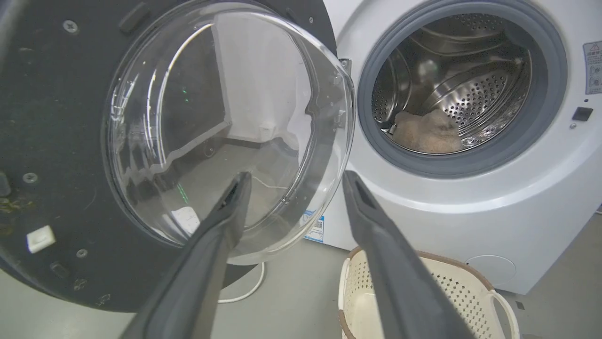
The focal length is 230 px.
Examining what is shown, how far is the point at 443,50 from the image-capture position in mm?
667

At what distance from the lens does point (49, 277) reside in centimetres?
16.3

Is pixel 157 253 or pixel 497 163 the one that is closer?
pixel 157 253

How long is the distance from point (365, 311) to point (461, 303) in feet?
0.706

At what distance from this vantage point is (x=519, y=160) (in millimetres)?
424

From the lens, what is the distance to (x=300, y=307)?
1.887ft

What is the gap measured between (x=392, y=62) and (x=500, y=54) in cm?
28.6

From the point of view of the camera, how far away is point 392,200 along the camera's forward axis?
0.545 meters

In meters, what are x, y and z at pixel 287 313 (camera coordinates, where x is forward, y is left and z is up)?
(0.563, 0.033, -0.368)

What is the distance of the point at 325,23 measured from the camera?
339 mm

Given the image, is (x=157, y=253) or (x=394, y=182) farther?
(x=394, y=182)

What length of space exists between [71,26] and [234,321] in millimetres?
627

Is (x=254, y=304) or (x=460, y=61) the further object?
(x=460, y=61)

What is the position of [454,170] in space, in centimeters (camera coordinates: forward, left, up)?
(47.8, -32.4, -1.2)

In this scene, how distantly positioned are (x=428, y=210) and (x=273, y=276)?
1.453ft

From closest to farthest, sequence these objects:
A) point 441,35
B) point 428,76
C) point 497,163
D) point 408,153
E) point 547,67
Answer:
point 547,67 → point 497,163 → point 408,153 → point 441,35 → point 428,76

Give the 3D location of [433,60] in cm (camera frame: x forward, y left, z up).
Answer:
(70.3, -41.6, 32.7)

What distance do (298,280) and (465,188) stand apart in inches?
18.68

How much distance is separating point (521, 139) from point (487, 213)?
0.167m

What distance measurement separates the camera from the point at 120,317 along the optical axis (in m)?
0.557

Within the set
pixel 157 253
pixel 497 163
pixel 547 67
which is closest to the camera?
pixel 157 253

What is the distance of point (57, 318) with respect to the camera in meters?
0.548

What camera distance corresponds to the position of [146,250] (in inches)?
8.29
